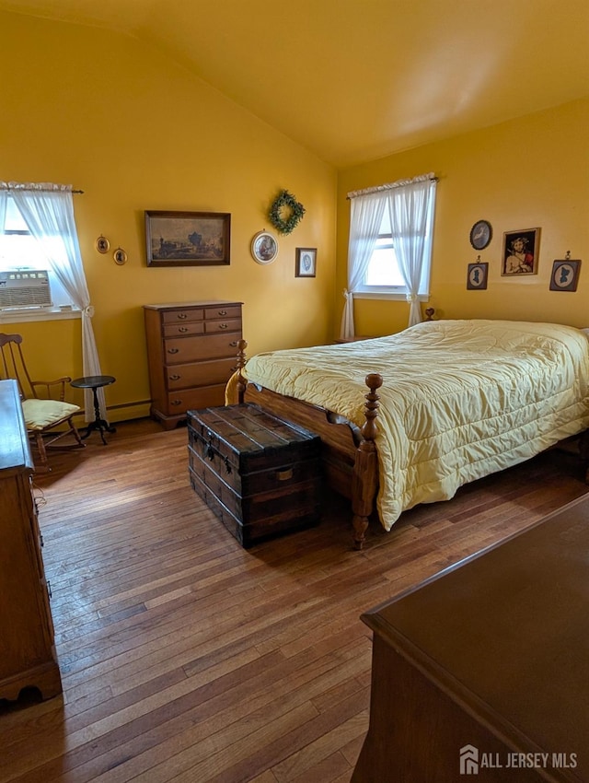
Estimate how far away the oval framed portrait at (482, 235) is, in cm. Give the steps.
Opposite edges: (481, 219), (481, 251)
Real size: about 28.1 cm
Apparent size = 251 - 219 = 32 px
Focal length: about 470 px
Distance = focal length * real size / apparent size = 470 * 28.1 / 32 = 412.7 cm
